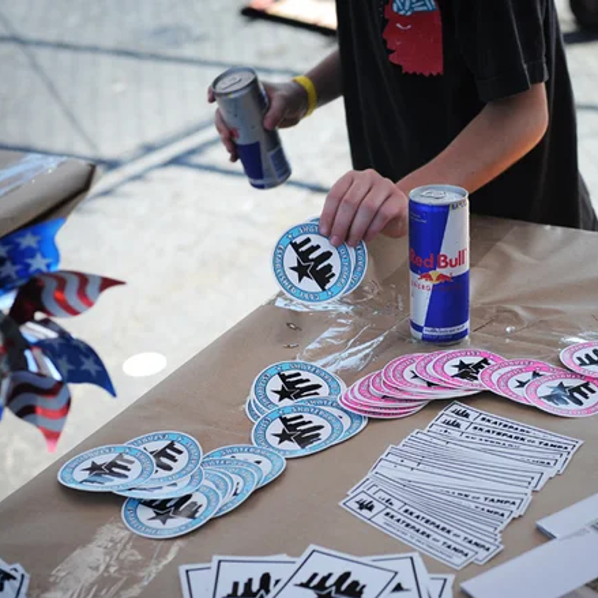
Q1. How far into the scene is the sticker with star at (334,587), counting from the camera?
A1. Close to 43.3 in.

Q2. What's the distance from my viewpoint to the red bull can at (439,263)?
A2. Roughly 51.1 in from the viewpoint.

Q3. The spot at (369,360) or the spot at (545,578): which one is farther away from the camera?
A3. The spot at (369,360) is further.

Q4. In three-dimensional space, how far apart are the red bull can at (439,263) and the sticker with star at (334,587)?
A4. It's about 12.6 in.

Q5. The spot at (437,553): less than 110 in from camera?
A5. Yes.

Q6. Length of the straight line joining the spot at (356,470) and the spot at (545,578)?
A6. Around 7.7 in.

